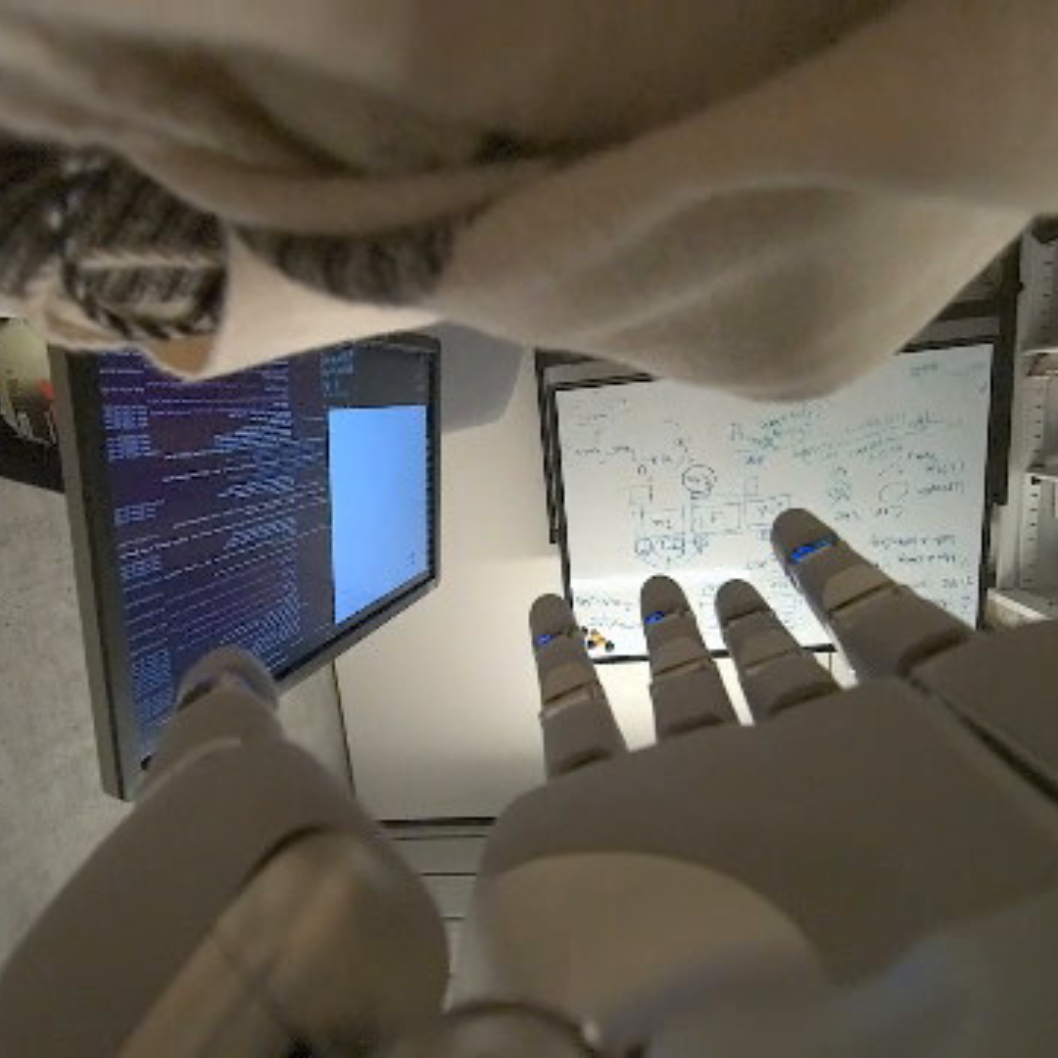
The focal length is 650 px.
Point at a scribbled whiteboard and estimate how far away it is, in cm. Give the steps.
Position in the image: (762, 468)
Opposite edges: (565, 533), (983, 487)
Span in pixels = √((983 - 565)² + (533 - 487)²) = 421 px
Actual span ≈ 114.8 cm
Depth = focal length · actual span / span in pixels = 650 · 114.8 / 421 = 177.2 cm
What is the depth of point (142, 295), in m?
0.133
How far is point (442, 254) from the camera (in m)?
0.065
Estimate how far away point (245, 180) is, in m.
0.067
